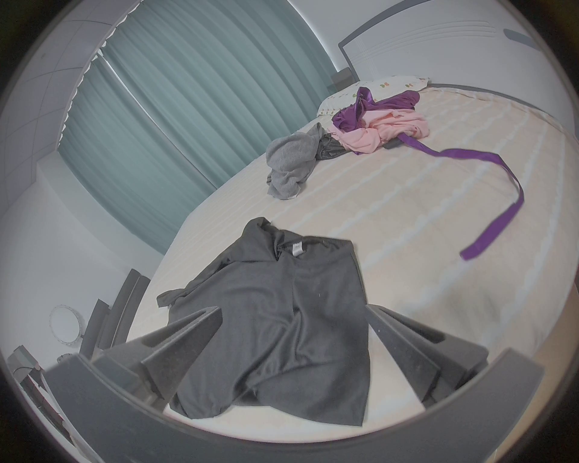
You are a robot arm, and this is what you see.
What is the distance between the spot at (272, 237) and the spot at (307, 281), measured point to point (centimeters)?
11 centimeters
What's the as-the-crow-flies distance from the spot at (177, 303) to the spot at (387, 227) (centimeters)?
54 centimeters
Which has the lower depth value, the spot at (258, 252) or the spot at (189, 101)?
The spot at (258, 252)
Quick one: depth of the spot at (177, 303) (centimeters)?
37 centimeters
camera to the spot at (272, 237) distance pls
(Unit: centimeters)
29 centimeters
From this vantage point, how far off is the spot at (387, 227) (centimeters)?
20 centimeters
Let me know whether the spot at (307, 281) is farther from the camera than 40 centimeters.
Nope
